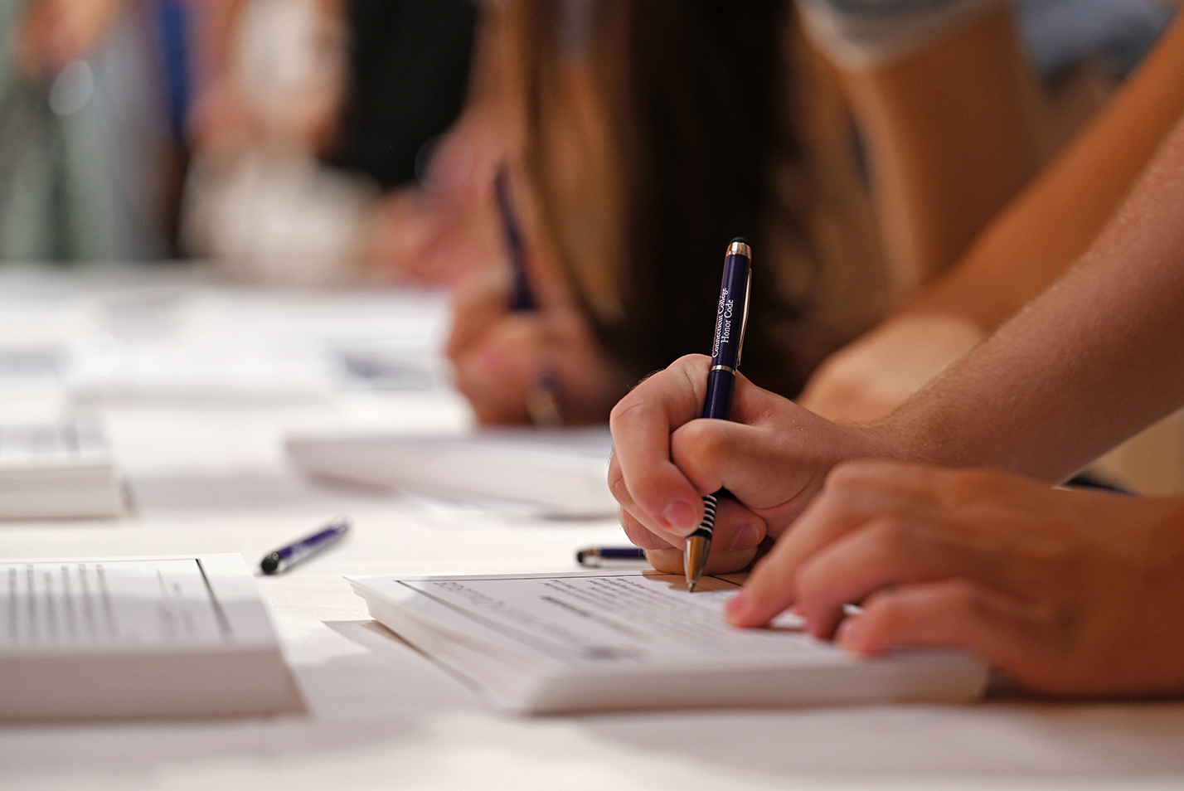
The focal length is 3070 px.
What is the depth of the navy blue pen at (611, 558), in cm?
118.1
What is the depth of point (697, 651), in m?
1.006
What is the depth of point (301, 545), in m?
1.213
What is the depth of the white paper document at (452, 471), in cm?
142.5
